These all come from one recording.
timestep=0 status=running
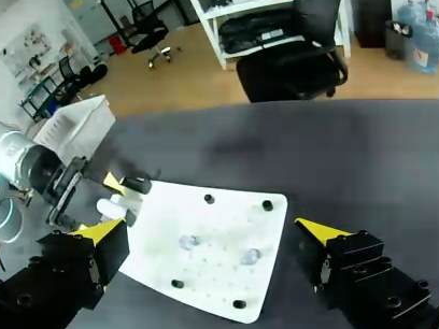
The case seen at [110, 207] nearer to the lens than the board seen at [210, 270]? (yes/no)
No.
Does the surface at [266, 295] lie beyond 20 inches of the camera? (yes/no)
No.
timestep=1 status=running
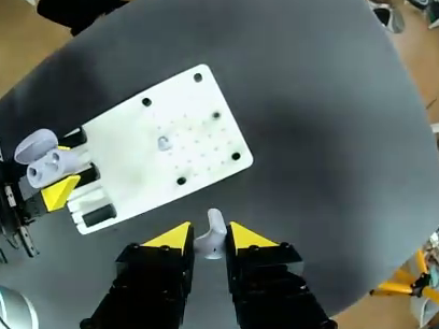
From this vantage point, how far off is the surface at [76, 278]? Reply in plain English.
The distance from the camera to the surface at [76, 278] is 12.6 inches.
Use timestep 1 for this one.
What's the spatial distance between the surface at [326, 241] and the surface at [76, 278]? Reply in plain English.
As the crow flies, the surface at [326, 241] to the surface at [76, 278] is 17.1 inches.
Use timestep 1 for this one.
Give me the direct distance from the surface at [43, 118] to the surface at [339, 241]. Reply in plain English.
The distance separating the surface at [43, 118] and the surface at [339, 241] is roughly 21.6 inches.
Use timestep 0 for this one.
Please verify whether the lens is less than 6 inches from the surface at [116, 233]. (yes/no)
Yes.
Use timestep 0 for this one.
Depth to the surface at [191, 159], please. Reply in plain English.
In camera coordinates, the surface at [191, 159] has a depth of 15.0 inches.
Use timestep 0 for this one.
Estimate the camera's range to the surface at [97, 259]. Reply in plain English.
The surface at [97, 259] appears at a camera distance of 2.8 inches.
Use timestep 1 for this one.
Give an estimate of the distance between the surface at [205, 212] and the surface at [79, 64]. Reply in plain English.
The distance separating the surface at [205, 212] and the surface at [79, 64] is roughly 12.9 inches.
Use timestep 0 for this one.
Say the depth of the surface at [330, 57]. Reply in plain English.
Relative to the camera, the surface at [330, 57] sits at a depth of 37.0 inches.
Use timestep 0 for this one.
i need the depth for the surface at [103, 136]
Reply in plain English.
The depth of the surface at [103, 136] is 21.8 inches.
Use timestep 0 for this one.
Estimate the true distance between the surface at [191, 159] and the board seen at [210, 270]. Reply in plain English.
The estimated distance from the board seen at [210, 270] to the surface at [191, 159] is 7.5 inches.
